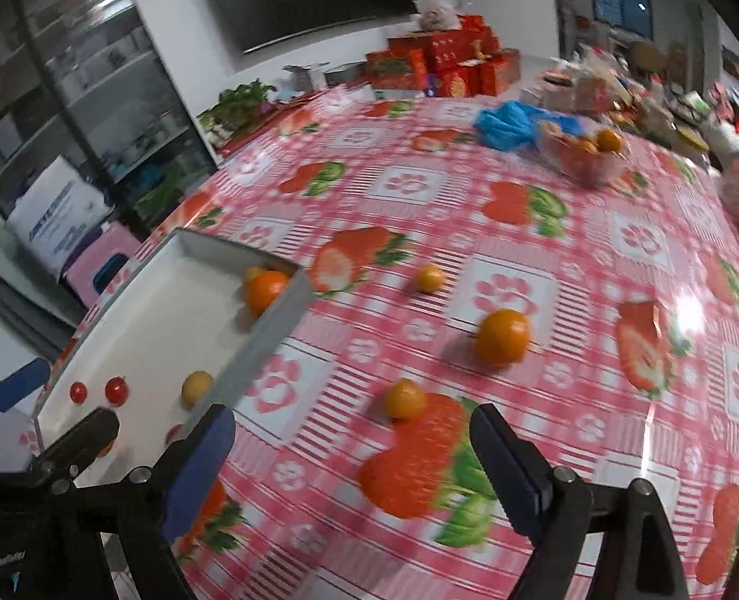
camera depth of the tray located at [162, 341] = 253 mm.
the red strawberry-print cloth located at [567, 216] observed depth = 256 mm.
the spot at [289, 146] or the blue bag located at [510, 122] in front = The blue bag located at [510, 122].
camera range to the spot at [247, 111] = 1405 mm.
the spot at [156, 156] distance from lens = 1101 mm.
